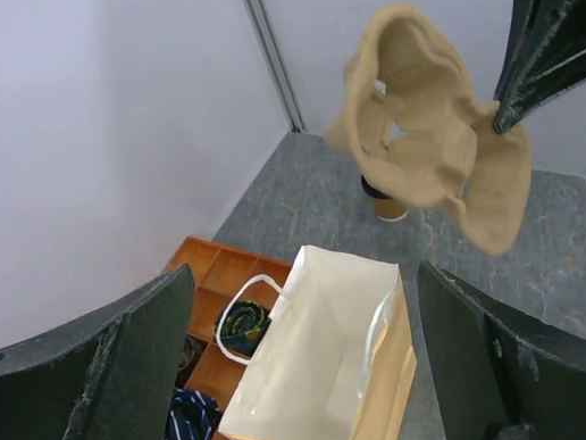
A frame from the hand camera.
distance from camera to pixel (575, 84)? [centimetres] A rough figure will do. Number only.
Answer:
30
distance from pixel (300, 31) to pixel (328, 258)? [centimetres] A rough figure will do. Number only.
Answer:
57
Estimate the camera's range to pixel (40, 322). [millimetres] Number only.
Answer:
670
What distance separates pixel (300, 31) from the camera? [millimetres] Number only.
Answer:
880
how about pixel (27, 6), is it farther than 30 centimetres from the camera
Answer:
Yes
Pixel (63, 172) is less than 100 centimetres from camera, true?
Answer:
Yes
